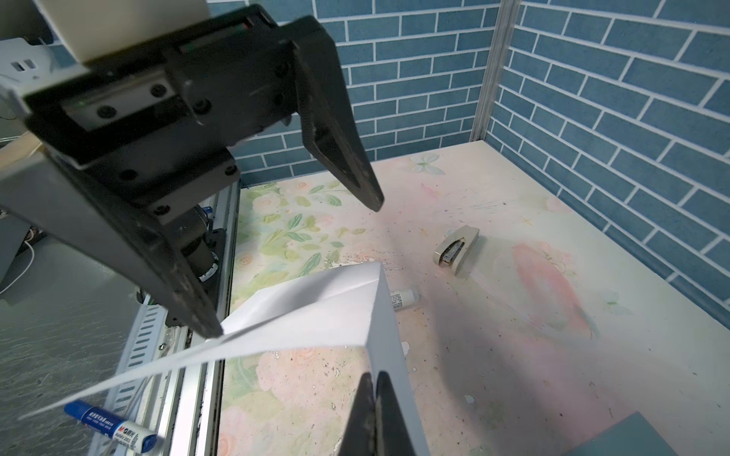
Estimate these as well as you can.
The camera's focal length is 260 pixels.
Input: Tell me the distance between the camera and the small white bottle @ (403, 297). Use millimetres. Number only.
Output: 401
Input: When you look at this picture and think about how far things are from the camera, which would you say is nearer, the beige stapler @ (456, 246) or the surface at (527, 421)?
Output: surface at (527, 421)
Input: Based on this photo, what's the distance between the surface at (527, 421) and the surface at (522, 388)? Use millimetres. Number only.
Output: 35
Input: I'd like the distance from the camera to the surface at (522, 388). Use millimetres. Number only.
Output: 333
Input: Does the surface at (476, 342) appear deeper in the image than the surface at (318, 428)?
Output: yep
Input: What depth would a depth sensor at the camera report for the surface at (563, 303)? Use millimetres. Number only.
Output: 413
